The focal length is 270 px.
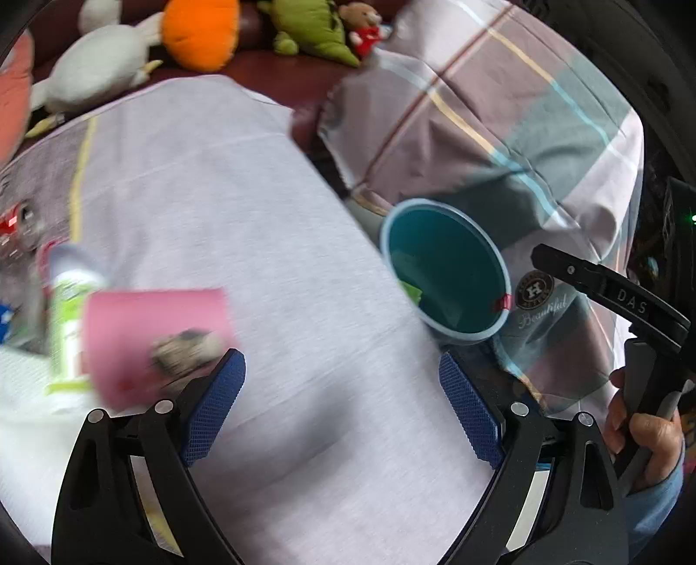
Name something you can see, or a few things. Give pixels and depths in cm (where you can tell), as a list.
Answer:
- blurred white-green bottle (70,313)
- bin (444,270): 49.6 cm
- lilac tablecloth (261,217): 22.1 cm
- pink cup (157,330): 10.4 cm

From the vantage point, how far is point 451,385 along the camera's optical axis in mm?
99

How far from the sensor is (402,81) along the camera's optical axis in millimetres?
301

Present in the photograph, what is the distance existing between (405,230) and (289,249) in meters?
0.276

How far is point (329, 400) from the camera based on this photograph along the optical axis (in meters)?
0.170

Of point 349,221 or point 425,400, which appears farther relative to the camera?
point 349,221

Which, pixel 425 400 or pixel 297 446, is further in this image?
pixel 425 400

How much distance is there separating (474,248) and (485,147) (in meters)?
0.181

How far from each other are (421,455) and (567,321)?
351mm

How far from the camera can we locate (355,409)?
0.564 ft

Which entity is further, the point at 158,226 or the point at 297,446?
the point at 158,226

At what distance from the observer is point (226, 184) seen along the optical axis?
0.225m

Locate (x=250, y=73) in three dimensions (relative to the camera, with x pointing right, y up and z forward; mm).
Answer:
(-238, 551, 511)

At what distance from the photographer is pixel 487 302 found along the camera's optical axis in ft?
1.309

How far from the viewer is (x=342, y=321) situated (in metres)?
0.200

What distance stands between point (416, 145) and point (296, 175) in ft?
0.686

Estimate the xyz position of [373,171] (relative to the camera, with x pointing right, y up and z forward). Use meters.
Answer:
(0.049, 0.168, 0.379)

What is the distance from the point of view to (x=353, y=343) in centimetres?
19.5
